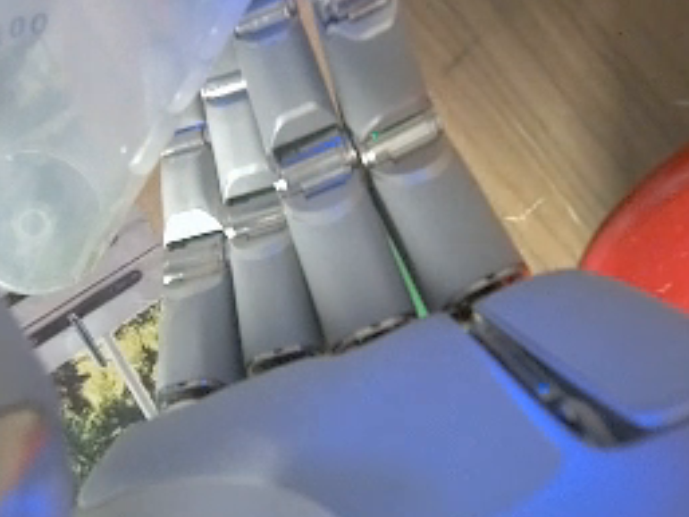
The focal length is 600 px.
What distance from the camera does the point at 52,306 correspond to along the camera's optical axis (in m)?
0.55

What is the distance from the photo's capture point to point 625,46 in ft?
0.60

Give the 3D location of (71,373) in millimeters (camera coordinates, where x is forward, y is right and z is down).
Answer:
(546, -261, 100)

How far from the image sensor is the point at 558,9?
0.627 ft

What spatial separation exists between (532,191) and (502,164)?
14 mm

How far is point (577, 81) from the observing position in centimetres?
19.8

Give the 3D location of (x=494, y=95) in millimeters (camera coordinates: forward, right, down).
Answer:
(223, 52, -55)

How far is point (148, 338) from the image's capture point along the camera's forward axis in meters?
0.58

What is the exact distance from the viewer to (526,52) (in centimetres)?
20.5

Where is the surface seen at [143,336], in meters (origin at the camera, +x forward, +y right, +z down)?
(0.583, -0.204, 0.071)

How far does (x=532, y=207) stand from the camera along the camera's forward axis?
234 millimetres

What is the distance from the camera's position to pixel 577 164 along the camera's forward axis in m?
0.21

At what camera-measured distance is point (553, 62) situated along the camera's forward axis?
0.20 m
